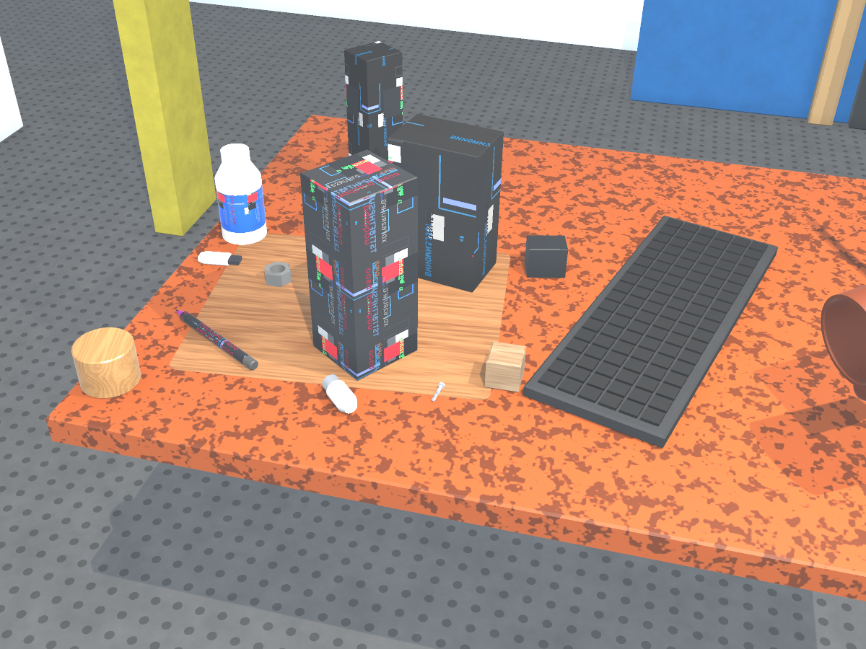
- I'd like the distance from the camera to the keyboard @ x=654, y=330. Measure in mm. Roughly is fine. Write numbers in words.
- nine hundred six millimetres
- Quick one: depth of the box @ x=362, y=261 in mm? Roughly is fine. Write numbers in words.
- eight hundred millimetres
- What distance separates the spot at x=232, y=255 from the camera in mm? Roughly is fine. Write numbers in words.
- one thousand twenty-five millimetres
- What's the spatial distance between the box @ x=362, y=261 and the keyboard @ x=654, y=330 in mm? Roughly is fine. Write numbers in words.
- two hundred ninety-four millimetres
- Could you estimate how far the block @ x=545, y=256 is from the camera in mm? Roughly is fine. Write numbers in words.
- nine hundred ninety-three millimetres
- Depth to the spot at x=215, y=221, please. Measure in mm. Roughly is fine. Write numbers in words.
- two thousand four hundred eighty-eight millimetres
